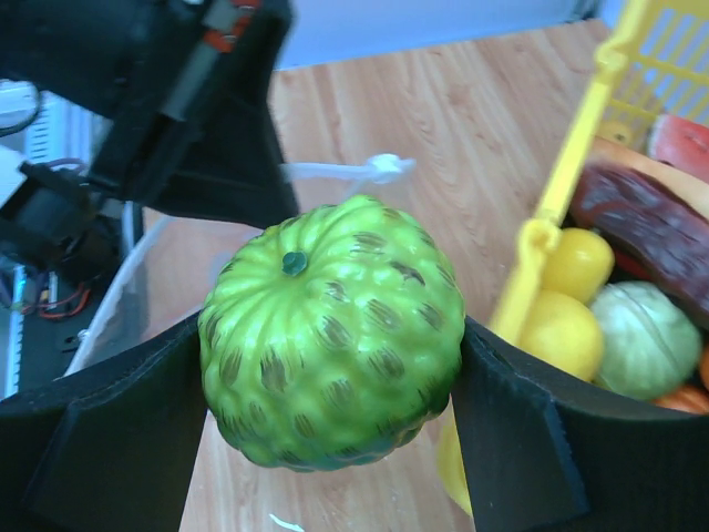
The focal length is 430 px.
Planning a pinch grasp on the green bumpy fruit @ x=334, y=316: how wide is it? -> That'd be about 7 cm.
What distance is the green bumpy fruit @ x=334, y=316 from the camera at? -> Somewhere near 10 cm.
